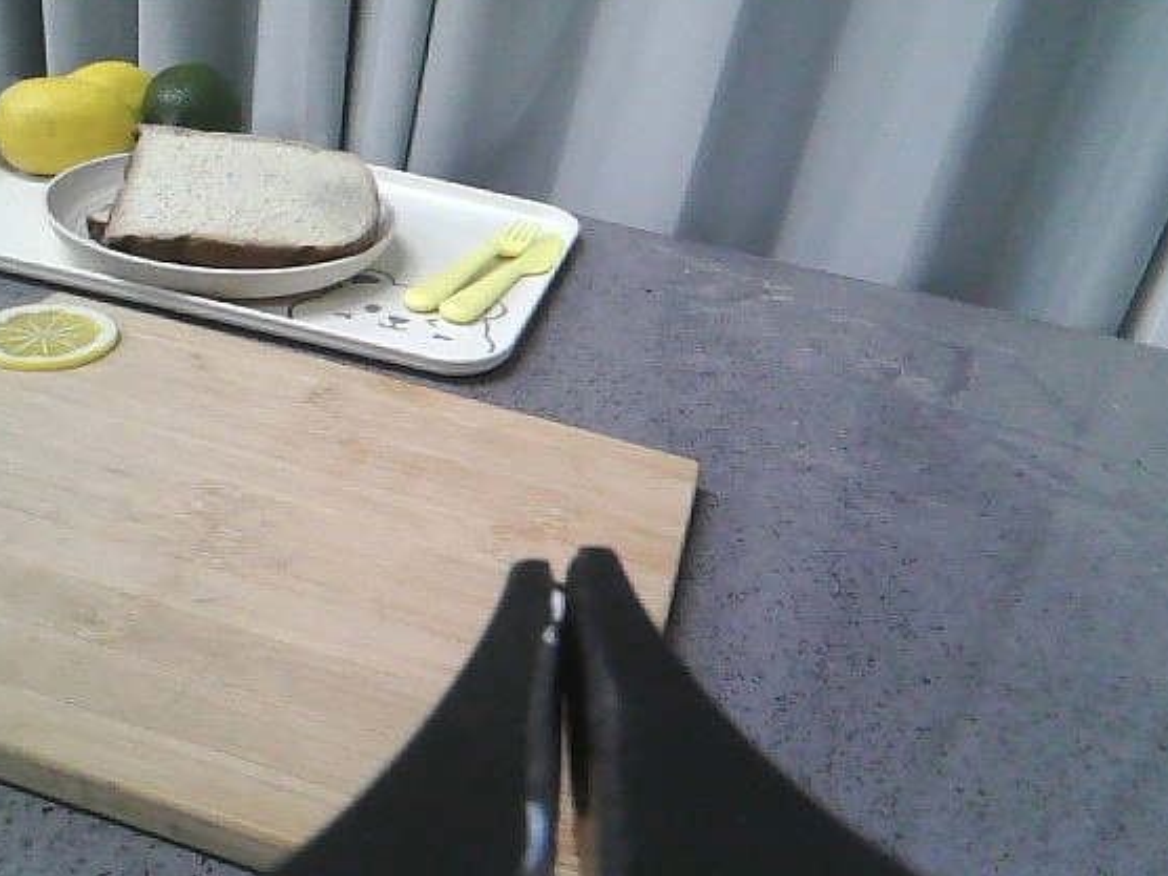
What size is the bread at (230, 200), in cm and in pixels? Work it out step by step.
Real size ≈ 13.4 cm
Edges: (123, 189), (376, 217)
Size in pixels = √((376 - 123)² + (217 - 189)²) = 255 px
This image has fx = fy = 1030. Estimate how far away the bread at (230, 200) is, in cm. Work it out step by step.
Distance from the camera = focal length × real size / size in pixels = 1030 × 13.4 / 255 = 54.1 cm
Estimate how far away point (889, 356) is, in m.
0.650
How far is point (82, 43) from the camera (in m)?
0.865
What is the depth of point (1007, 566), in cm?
46.4
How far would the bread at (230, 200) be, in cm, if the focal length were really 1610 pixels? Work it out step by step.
Distance from the camera = focal length × real size / size in pixels = 1610 × 13.4 / 255 = 84.6 cm
